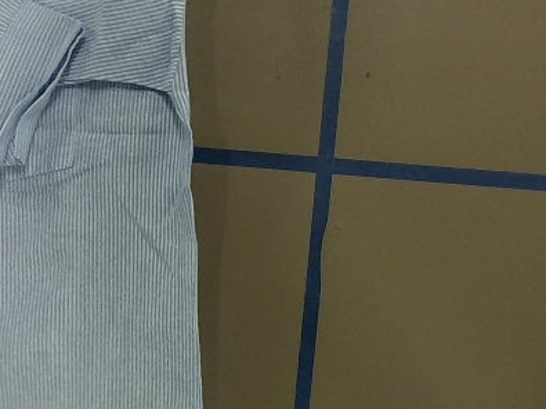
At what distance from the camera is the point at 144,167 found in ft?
1.296

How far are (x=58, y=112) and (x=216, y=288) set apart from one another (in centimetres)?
14.8

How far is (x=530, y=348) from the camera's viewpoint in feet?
1.303

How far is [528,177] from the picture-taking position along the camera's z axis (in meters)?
0.393

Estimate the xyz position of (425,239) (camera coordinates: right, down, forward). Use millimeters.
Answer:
(93, 22, 396)

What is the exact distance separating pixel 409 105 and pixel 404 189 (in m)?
0.051

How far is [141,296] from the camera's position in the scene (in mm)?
400

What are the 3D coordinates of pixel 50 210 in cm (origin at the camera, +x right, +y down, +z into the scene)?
(-14.0, 0.4, 39.9)

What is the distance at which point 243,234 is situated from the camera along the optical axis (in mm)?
399

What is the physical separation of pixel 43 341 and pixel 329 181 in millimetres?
207

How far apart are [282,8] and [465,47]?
0.113m

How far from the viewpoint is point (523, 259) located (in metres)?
0.395

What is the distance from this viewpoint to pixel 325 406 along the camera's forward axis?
40.2 cm

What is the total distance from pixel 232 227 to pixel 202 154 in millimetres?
50

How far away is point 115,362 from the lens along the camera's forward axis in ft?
1.322

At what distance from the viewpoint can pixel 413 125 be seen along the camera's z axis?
39.4 centimetres

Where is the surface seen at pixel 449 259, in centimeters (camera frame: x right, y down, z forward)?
(10.9, 3.4, 39.6)

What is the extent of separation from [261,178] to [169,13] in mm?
114
